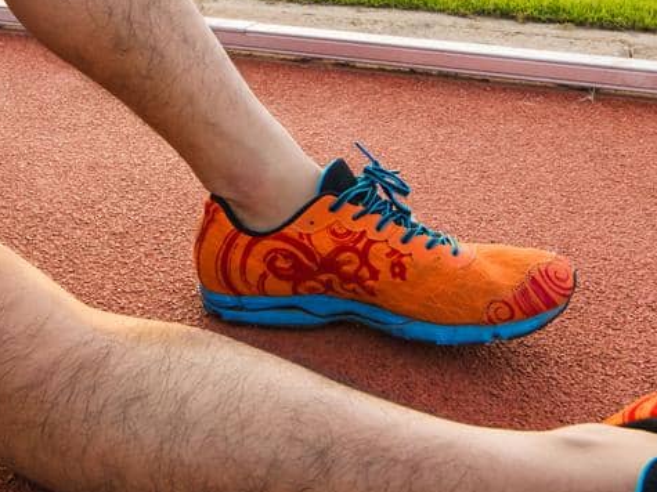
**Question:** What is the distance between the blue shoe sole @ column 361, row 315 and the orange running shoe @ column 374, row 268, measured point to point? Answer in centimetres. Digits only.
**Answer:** 4.9

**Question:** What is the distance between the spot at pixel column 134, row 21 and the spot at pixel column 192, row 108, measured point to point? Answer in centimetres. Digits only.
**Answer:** 7.2

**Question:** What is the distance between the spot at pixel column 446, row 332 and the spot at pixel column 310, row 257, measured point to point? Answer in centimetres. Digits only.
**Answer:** 11.3

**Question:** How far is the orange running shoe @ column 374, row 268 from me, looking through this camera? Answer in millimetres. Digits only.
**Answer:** 807

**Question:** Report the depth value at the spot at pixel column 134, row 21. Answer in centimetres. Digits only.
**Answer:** 72.6

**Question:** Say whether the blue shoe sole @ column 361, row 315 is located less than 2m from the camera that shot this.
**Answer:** yep

